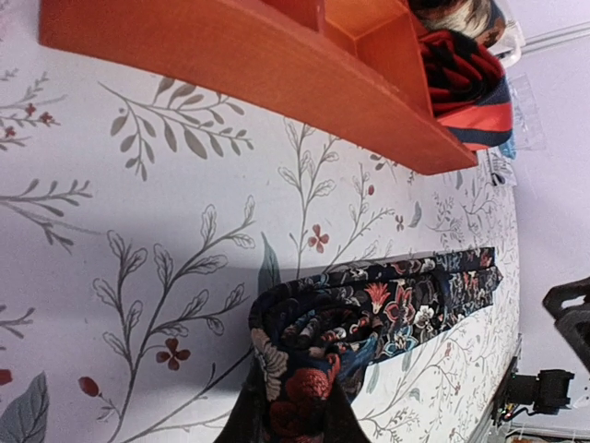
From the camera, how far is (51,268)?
77mm

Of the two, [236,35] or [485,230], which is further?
[485,230]

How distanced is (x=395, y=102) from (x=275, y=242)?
3.27 inches

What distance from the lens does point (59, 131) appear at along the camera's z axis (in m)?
0.082

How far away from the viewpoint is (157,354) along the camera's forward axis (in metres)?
0.097

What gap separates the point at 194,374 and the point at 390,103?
0.140m

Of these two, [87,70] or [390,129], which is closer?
[87,70]

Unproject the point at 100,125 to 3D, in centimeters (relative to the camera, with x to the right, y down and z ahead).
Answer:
(-6.6, -3.1, 9.1)

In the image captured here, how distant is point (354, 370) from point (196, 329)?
60 millimetres

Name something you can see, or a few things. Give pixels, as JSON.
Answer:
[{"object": "tie", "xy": [313, 333]}]

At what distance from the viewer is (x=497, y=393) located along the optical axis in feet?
1.392

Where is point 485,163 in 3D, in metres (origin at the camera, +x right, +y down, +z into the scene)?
(0.302, -0.084, 0.424)

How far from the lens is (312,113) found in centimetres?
14.6

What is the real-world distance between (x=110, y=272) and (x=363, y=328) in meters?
0.094

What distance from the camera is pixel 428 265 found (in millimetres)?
218

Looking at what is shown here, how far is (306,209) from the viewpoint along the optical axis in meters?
0.152

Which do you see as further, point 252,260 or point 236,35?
point 252,260

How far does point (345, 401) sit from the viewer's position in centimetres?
6.8
